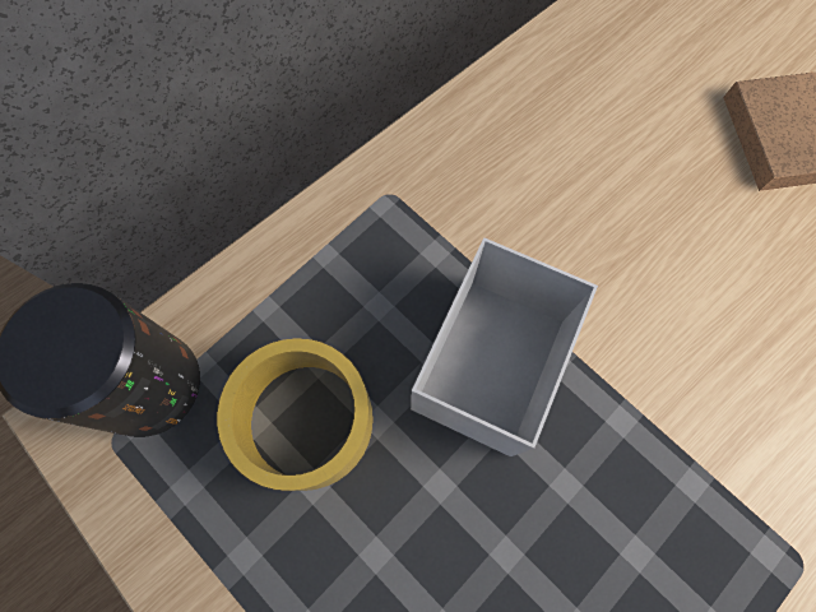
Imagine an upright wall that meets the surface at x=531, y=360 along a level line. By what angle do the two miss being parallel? 90°
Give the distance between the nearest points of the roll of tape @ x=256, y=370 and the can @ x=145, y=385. 3.2 cm
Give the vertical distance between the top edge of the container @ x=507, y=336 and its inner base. 7.5 cm
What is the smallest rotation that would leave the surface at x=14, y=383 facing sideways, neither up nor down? 90°
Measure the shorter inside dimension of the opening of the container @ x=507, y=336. 7.1 cm
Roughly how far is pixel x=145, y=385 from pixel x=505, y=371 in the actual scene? 23.3 cm
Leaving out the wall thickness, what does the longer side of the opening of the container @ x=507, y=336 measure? 10.2 cm
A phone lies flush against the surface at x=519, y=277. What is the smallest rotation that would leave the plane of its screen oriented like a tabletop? 90°
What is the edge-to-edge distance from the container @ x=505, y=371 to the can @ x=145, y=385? 14.8 cm
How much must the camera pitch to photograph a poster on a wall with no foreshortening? 72°
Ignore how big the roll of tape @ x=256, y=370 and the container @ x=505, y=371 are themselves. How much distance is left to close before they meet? 2.7 cm
